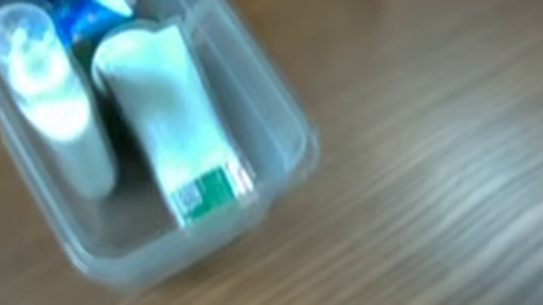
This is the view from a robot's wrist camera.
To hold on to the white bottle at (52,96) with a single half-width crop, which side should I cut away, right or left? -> right
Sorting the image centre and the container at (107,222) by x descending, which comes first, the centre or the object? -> the centre
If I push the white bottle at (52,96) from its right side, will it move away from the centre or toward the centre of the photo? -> away from the centre
